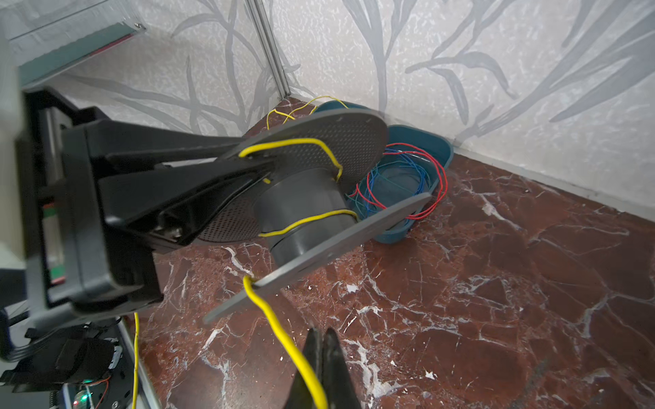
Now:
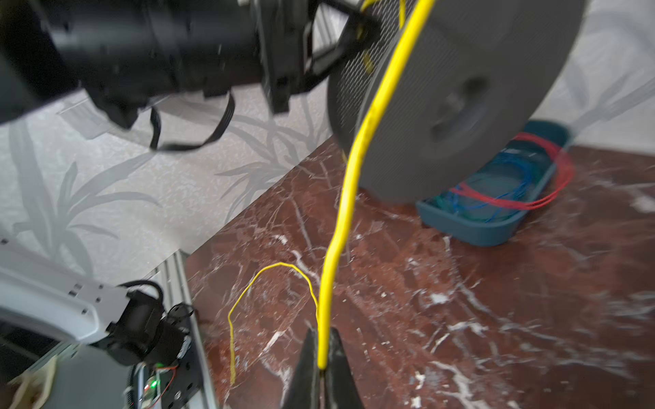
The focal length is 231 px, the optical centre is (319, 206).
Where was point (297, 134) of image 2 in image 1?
[226, 112]
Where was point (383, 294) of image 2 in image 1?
[309, 287]
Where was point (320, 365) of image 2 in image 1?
on the gripper
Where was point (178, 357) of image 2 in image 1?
[110, 368]
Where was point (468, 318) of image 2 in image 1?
[371, 303]
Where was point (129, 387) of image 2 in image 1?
[53, 406]
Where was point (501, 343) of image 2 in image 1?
[390, 320]
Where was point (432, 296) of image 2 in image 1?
[347, 286]
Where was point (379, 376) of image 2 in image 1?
hidden
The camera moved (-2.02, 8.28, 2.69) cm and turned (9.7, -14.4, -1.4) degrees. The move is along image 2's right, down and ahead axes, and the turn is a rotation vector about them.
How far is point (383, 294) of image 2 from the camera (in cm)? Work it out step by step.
Same point in image 1: (309, 287)
Lens distortion: small
With the camera's turn undone = (309, 287) rotated by (-9.7, 14.4, 1.4) degrees = (367, 337)
Parallax in y = 337 - 294 = 43 px
Pixels from centre = 337 - 206 = 131 px
Depth = (focal length · move down - pixels from centre · move ahead) / parallax = (231 · 8.28 - 131 · 2.69) / 43 = (1912.68 - 352.39) / 43 = 1560.29 / 43 = 36.3 cm
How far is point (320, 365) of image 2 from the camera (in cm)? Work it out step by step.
Same point in image 1: it moves with the camera, so can't triangulate
Depth by eye ≈ 7.2 cm
